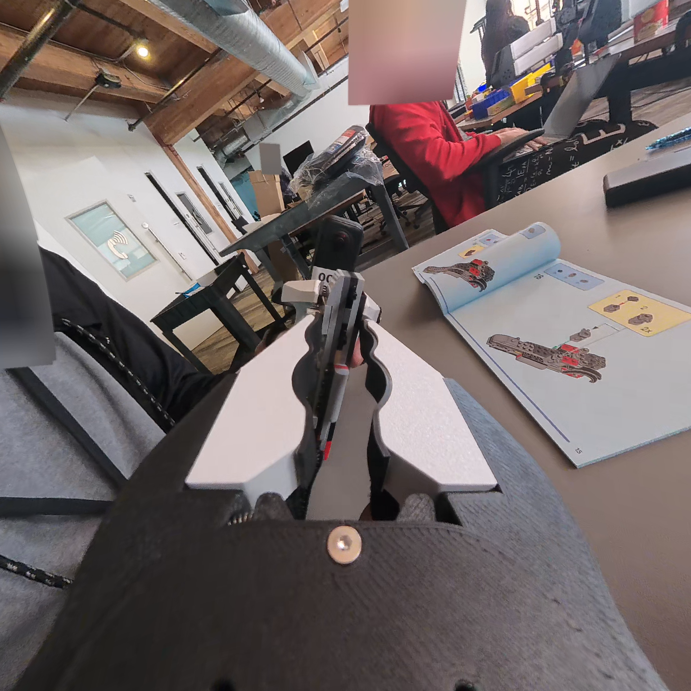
Input: I want to know how far the surface at (x=291, y=458) is from the camera. Reply in plain English.
Output: As far as I can tell, the surface at (x=291, y=458) is 6.9 centimetres from the camera.
Input: How far are the surface at (x=107, y=3) and the surface at (x=291, y=458) from each other? Reply in plain English.
Output: A straight line from the surface at (x=107, y=3) to the surface at (x=291, y=458) would be 533.5 centimetres long.
Input: does the surface at (x=527, y=168) sit further than 50 centimetres away from the lens
Output: Yes
Input: For the surface at (x=107, y=3) and the surface at (x=284, y=358), whose distance to the camera is larger? Reply in plain English.
Output: In this photo, of the surface at (x=107, y=3) and the surface at (x=284, y=358), the more distant one is the surface at (x=107, y=3).
Input: Check: the surface at (x=404, y=332) nearer than 55 centimetres to camera?
Output: Yes
Input: Can you tell me which is farther away, the surface at (x=168, y=60) or the surface at (x=178, y=451)? Reply in plain English.
Output: Of the surface at (x=168, y=60) and the surface at (x=178, y=451), the more distant from the viewpoint is the surface at (x=168, y=60).
